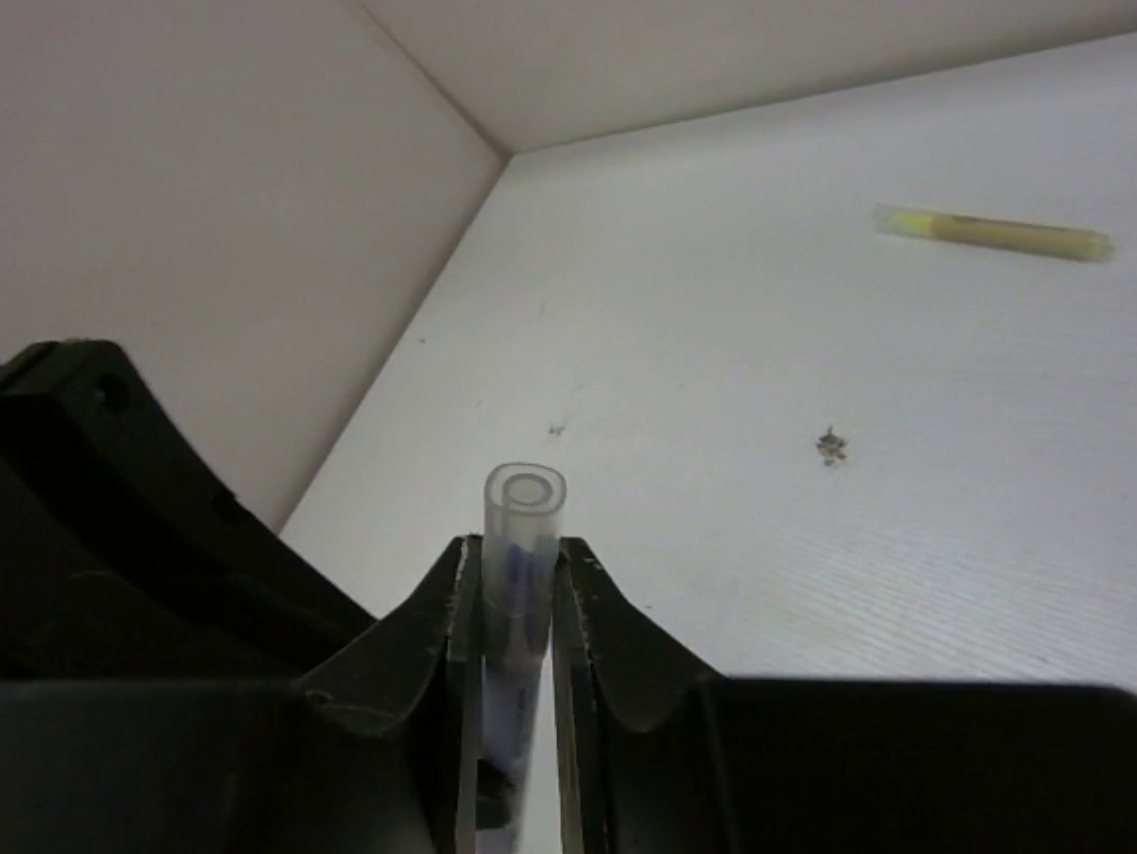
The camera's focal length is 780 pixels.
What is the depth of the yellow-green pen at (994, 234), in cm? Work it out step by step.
Physical span ≈ 12.0 cm
Opposite edges: (873, 220), (1113, 248)
Apparent span = √((1113 - 873)² + (248 - 220)²) = 242 px
Depth = focal length × physical span / apparent span = 780 × 12.0 / 242 = 38.7 cm
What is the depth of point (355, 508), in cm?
65.8
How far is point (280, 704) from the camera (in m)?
0.039
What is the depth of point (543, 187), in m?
0.734
